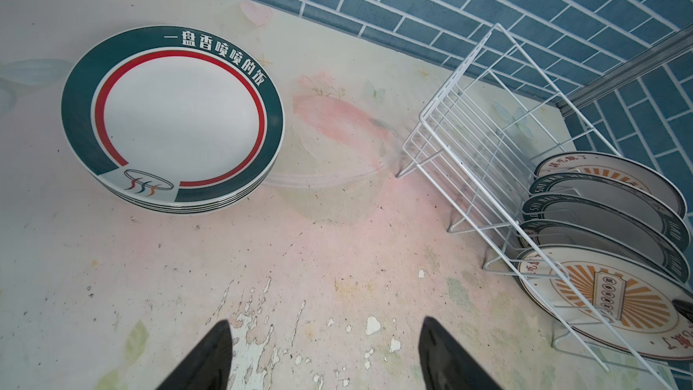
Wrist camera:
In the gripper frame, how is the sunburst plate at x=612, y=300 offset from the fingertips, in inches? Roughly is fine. 14 inches right, 7 inches down and 6 inches forward
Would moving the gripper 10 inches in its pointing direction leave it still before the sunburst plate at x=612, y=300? no
